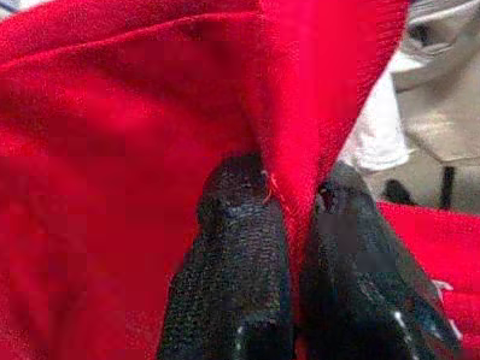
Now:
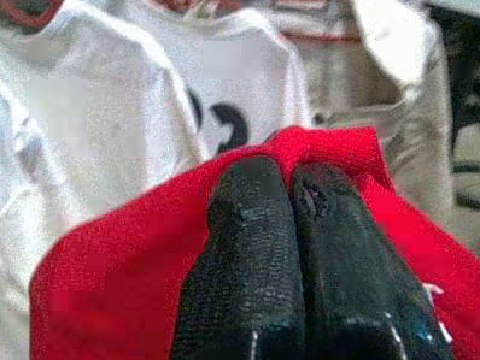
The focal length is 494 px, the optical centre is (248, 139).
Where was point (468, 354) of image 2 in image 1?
on the gripper
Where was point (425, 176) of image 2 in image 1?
out of view
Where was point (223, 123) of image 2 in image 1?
hidden
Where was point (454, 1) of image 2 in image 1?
out of view
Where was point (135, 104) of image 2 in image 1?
out of view
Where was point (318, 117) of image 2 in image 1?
out of view
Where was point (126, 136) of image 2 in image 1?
hidden
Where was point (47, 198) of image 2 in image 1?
hidden
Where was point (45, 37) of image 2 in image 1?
out of view
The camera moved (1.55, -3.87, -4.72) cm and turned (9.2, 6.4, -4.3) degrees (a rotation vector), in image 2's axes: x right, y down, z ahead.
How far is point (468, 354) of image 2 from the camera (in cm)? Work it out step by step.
In image 1: it moves with the camera, so can't triangulate
Depth by eye ≈ 8.9 cm
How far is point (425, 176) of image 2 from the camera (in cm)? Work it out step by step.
In image 1: out of view, so can't triangulate
Depth by eye ≈ 70.3 cm
